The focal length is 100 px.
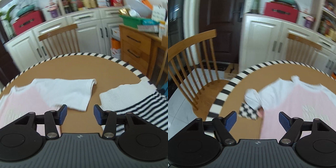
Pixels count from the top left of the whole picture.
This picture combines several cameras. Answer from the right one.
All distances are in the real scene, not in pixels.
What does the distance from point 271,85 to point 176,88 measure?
5.162ft

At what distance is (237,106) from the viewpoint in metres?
0.267

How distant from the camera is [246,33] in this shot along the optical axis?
101.8cm

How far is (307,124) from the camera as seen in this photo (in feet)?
0.261

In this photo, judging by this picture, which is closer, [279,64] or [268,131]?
[268,131]

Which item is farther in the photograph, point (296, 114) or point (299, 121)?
point (296, 114)

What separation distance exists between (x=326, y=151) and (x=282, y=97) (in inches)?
10.74

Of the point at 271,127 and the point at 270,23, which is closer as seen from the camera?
the point at 271,127

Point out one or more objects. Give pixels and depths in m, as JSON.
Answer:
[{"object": "round brown table", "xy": [270, 72], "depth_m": 0.426}]

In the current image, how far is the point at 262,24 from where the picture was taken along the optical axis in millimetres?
927

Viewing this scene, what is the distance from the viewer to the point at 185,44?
458 mm

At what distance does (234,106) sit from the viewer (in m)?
0.266

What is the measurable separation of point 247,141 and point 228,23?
1685 mm

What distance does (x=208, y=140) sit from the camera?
57 millimetres

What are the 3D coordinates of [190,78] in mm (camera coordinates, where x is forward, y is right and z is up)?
(1419, -1057, 106)

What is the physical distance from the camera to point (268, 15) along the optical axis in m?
0.882

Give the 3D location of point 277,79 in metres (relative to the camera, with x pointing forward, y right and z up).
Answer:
(0.396, 0.106, 0.021)

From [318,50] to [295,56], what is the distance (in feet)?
0.999
